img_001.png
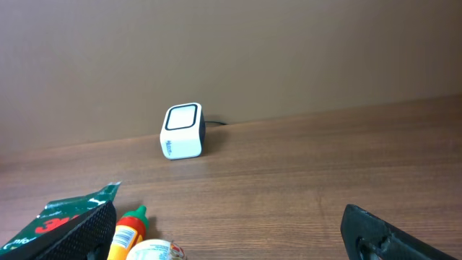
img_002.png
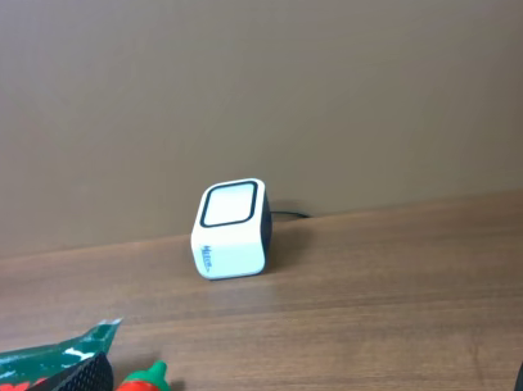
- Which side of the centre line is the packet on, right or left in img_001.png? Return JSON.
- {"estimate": "left"}
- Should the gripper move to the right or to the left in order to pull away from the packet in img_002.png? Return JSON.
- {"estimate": "right"}
